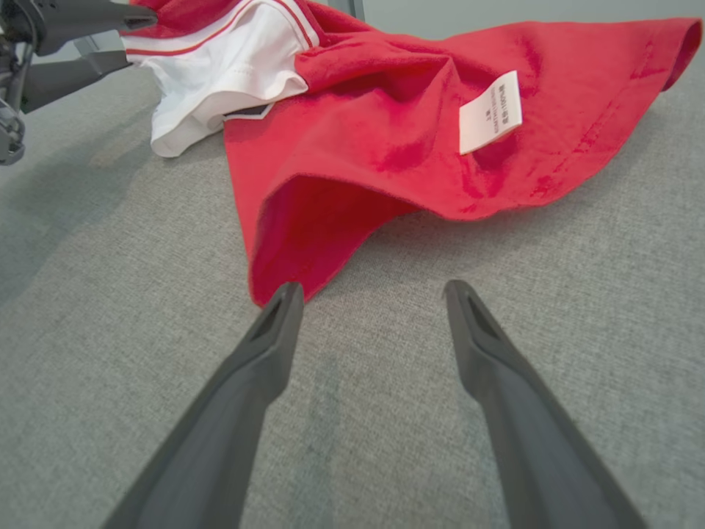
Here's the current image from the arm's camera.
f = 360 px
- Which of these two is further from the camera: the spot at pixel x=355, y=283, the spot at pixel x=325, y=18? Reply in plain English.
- The spot at pixel x=325, y=18 lies farther out.
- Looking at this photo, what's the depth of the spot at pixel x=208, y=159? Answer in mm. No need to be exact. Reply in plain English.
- That's 212 mm.
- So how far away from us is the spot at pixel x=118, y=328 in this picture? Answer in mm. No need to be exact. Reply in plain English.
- I'd estimate 153 mm.
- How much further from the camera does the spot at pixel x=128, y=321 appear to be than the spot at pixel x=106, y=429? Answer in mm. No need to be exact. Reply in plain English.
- It's 23 mm deeper.
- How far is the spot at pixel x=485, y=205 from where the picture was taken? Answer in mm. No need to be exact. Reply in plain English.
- Estimated at 139 mm.
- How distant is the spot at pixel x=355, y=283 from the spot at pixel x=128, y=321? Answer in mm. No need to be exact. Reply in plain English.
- Roughly 98 mm.
